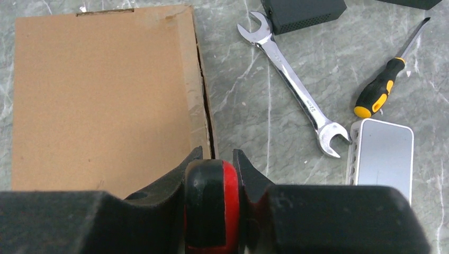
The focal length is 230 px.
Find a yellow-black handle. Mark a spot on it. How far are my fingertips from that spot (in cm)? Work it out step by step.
Where the fingertips would meet: at (219, 154), depth: about 14.9 cm
Yellow-black handle: at (373, 97), depth: about 28.2 cm
Forward = object depth - fingertip depth = 28.2 - 14.9 = 13.3 cm
Right of the fingertips: about 18.5 cm
Down from the fingertips: about -5.4 cm
Straight-line distance = sqrt(forward^2 + right^2 + down^2) = sqrt(13.3^2 + 18.5^2 + (-5.4)^2) = 23.4 cm
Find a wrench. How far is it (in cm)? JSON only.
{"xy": [261, 38], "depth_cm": 31.0}
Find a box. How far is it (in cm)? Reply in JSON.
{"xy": [113, 116], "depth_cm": 22.9}
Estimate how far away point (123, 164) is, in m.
0.221
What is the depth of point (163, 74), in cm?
23.3
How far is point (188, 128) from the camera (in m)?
0.226
